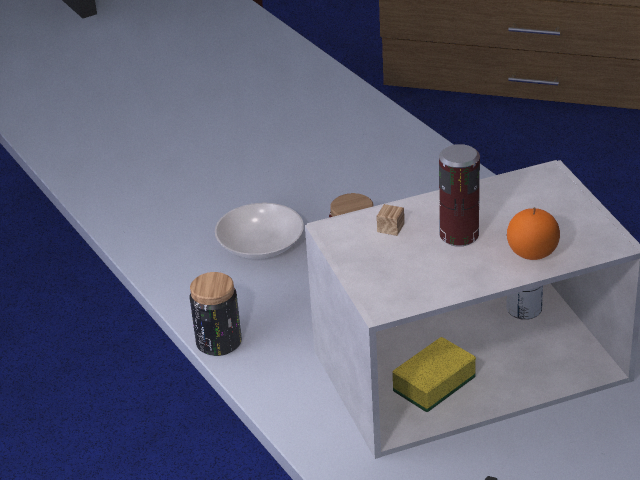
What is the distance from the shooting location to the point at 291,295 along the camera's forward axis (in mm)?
2207

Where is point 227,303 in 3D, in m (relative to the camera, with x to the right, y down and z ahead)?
(-0.134, 0.092, 2.048)

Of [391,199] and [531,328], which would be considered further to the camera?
[391,199]

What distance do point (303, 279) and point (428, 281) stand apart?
16.87 inches

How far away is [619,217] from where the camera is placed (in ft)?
11.002

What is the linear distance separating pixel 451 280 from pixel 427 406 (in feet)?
0.693

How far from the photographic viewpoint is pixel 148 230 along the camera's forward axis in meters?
2.371

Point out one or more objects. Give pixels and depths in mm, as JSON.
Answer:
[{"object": "bowl", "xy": [259, 230], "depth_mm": 2346}, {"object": "can", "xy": [459, 194], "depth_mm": 1847}]

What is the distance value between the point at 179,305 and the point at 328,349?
0.306 meters

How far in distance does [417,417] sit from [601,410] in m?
0.255

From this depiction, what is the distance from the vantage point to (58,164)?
100.56 inches

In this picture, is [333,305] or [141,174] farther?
[141,174]

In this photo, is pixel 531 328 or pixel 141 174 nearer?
pixel 531 328

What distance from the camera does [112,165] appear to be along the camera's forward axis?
254.1 centimetres

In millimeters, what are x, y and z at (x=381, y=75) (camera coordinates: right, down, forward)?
(172, -461, 3965)

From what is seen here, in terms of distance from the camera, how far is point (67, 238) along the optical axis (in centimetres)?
341.0

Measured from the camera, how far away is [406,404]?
6.491 feet

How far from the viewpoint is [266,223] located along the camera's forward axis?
2.354 metres
